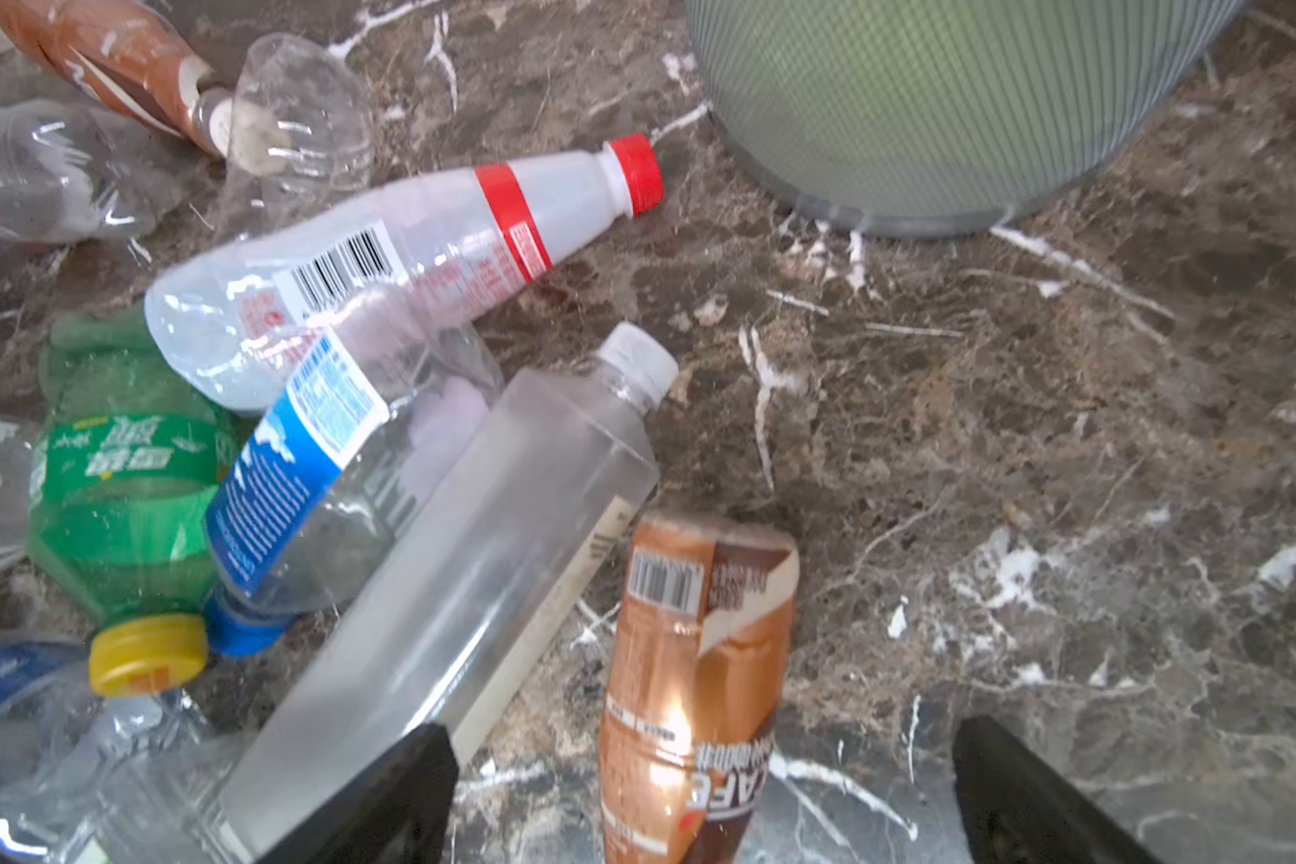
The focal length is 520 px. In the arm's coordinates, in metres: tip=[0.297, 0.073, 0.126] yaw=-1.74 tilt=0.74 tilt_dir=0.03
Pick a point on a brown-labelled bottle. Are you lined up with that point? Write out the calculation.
Brown-labelled bottle: at (694, 675)
Spot straight below the gripper: (735, 690)
Error right in the image ≈ -0.012 m
Error up in the image ≈ 0.004 m
Image right, in the arm's axes = (cos(yaw), sin(yaw)) = (cos(-1.74), sin(-1.74)) = (-0.168, -0.986)
Image up, in the arm's axes = (-sin(yaw), cos(yaw)) = (0.986, -0.168)
Move = error right × image right + error up × image up = -0.012 × (-0.168, -0.986) + 0.004 × (0.986, -0.168) = (0.006, 0.011) m
Goal = tip + move = (0.297, 0.073) + (0.006, 0.011) = (0.303, 0.084) m
Length of the move = √(0.006² + 0.011²) = 0.013 m
Lined up (within 0.02 m)? 0.013 < 0.02, so yes
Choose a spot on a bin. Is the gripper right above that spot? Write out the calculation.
Bin: at (926, 113)
Spot straight below the gripper: (735, 690)
Error right in the image ≈ 0.069 m
Error up in the image ≈ 0.171 m
Image right, in the arm's axes = (cos(yaw), sin(yaw)) = (cos(-1.74), sin(-1.74)) = (-0.168, -0.986)
Image up, in the arm's axes = (-sin(yaw), cos(yaw)) = (0.986, -0.168)
Move = error right × image right + error up × image up = 0.069 × (-0.168, -0.986) + 0.171 × (0.986, -0.168) = (0.157, -0.097) m
Goal = tip + move = (0.297, 0.073) + (0.157, -0.097) = (0.454, -0.024) m
Length of the move = √(0.157² + (-0.097)²) = 0.185 m
Lined up (within 0.02 m)? 0.185 ≥ 0.02, so no
